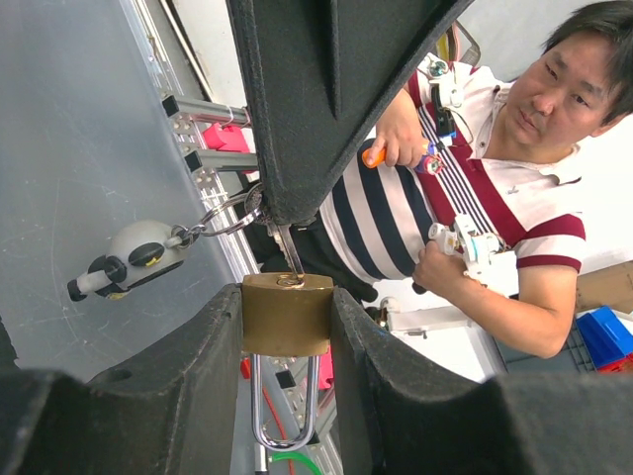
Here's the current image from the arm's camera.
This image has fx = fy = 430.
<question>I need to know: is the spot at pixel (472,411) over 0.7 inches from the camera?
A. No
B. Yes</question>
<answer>B</answer>
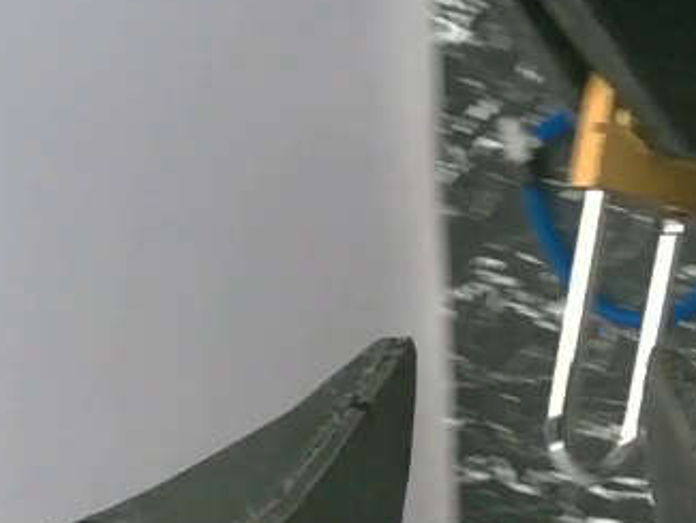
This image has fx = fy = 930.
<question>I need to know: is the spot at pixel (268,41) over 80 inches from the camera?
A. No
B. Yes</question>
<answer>A</answer>
